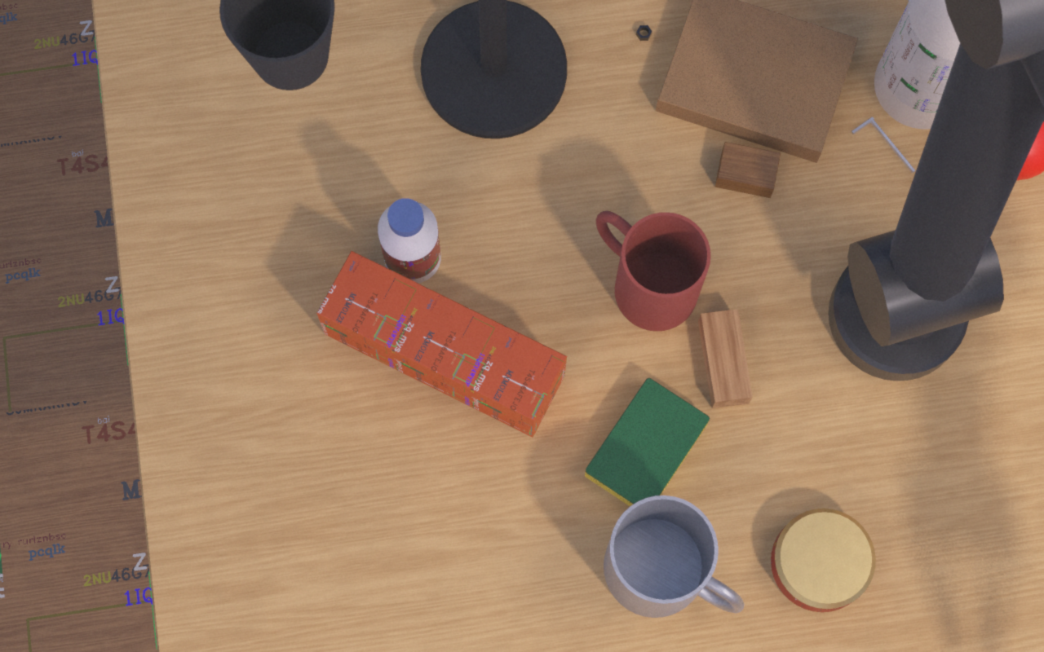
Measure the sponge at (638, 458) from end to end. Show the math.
Physical size ≈ 10.2 cm
Endpoints: (614, 495), (679, 397)
Size in the image = √((679 - 614)² + (495 - 397)²) = 118 px
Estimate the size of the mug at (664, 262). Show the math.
Physical size ≈ 8.3 cm
Endpoints: (617, 275), (710, 250)
Size in the image = √((710 - 617)² + (275 - 250)²) = 96 px
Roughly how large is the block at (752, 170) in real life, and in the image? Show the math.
Physical size ≈ 5.1 cm
Endpoints: (720, 164), (776, 175)
Size in the image = √((776 - 720)² + (175 - 164)²) = 57 px
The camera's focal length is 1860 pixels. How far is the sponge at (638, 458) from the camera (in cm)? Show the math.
Distance = focal length · physical size / size in the image = 1860 · 10.2 / 118 = 160.8 cm
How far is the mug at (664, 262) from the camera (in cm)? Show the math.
Distance = focal length · physical size / size in the image = 1860 · 8.3 / 96 = 160.8 cm
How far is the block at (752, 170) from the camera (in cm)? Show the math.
Distance = focal length · physical size / size in the image = 1860 · 5.1 / 57 = 166.4 cm
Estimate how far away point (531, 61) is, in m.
1.70
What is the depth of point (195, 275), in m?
1.66
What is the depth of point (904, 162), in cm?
168.5
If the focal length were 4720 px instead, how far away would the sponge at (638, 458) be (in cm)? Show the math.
Distance = focal length · physical size / size in the image = 4720 · 10.2 / 118 = 408.0 cm
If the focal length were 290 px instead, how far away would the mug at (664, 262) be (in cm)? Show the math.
Distance = focal length · physical size / size in the image = 290 · 8.3 / 96 = 25.1 cm
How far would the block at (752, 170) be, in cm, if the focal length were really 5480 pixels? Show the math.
Distance = focal length · physical size / size in the image = 5480 · 5.1 / 57 = 490.3 cm
